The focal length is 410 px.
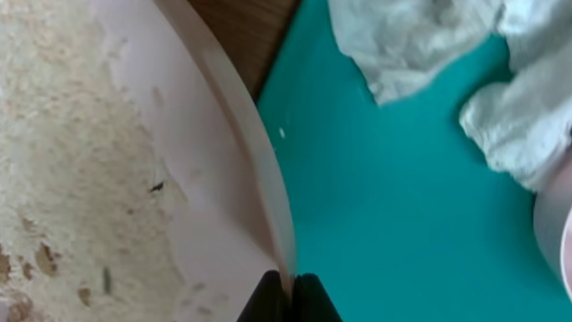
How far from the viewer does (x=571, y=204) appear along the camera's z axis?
0.195 metres

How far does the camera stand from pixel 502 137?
0.664 ft

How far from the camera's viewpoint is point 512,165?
0.214 m

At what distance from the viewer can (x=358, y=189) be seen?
244mm

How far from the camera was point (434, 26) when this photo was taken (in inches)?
7.29

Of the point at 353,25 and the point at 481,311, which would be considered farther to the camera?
the point at 481,311

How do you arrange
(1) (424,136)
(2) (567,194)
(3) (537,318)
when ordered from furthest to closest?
(3) (537,318) > (1) (424,136) > (2) (567,194)

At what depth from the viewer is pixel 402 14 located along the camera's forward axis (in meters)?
0.200

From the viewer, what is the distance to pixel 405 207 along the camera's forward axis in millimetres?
246

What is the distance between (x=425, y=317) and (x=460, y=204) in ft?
0.262

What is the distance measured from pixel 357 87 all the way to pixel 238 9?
80mm

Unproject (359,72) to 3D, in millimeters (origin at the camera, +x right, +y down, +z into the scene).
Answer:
(42, -50, 226)

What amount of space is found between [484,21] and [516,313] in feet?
0.632

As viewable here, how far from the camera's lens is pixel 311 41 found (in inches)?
8.72

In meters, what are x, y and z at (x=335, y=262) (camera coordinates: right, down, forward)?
(0.031, 0.064, 0.257)

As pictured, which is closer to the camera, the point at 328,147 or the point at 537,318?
the point at 328,147

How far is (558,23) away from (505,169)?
0.261 feet

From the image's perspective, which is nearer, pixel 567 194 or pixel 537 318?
pixel 567 194

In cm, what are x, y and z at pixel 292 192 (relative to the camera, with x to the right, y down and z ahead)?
(0.4, 1.9, 24.6)

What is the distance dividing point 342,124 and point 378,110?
2.2 centimetres

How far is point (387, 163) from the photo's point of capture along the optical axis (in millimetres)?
239

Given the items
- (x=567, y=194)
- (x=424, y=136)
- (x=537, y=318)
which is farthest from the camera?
(x=537, y=318)

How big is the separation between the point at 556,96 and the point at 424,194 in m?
0.090
